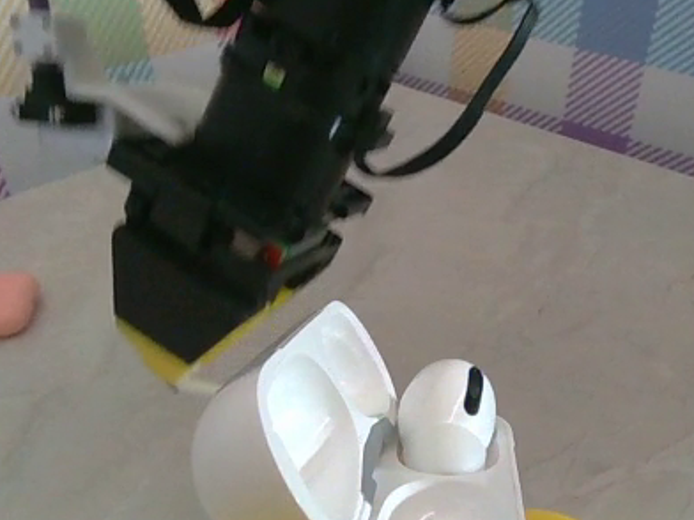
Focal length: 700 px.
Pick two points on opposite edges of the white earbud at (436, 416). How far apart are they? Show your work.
True size ≈ 1.5 cm
Edges: (399, 416), (494, 416)
Apparent size = 494 - 399 = 95 px
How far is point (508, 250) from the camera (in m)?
0.586
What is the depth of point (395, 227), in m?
0.609
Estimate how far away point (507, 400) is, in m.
0.441
